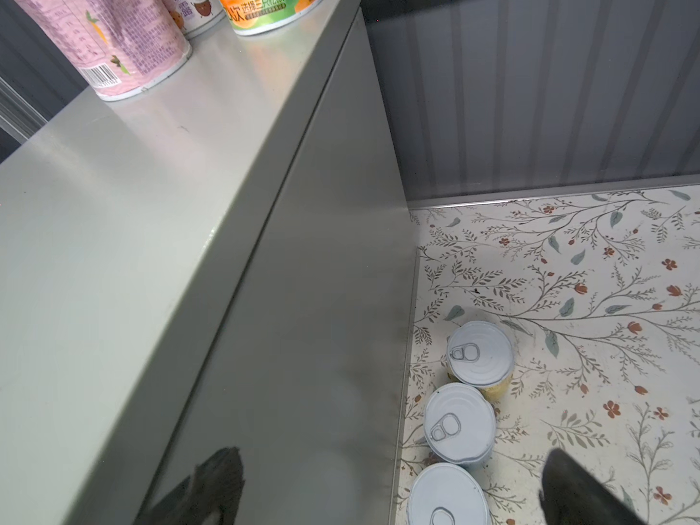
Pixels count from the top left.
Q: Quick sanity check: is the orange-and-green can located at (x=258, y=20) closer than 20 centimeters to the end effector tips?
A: No
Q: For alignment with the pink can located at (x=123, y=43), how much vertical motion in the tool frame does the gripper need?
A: Up 12.2 centimeters
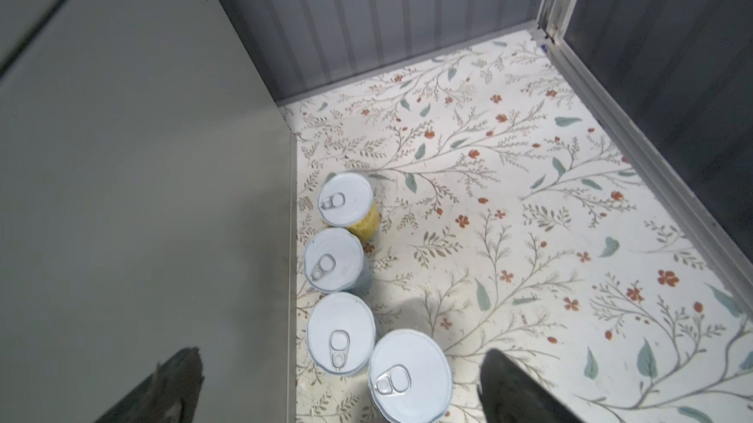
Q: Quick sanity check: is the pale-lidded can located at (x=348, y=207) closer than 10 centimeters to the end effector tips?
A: No
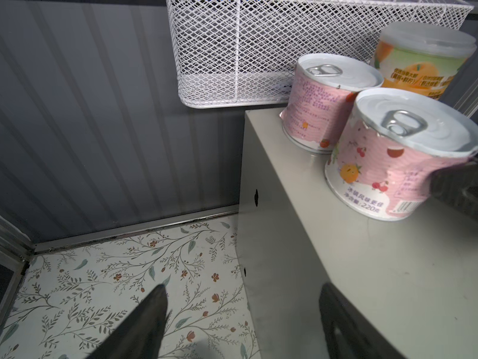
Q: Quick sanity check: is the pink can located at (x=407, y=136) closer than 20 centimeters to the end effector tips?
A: Yes
